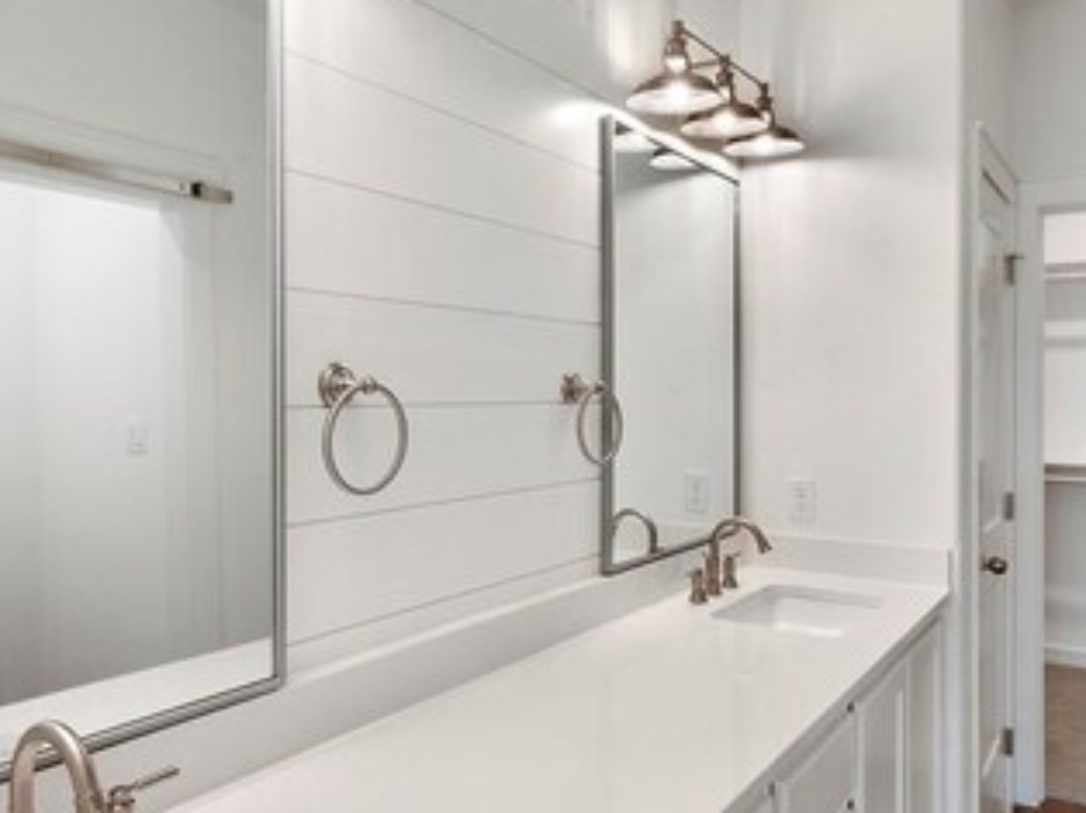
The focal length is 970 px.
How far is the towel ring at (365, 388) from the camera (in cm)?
148.4
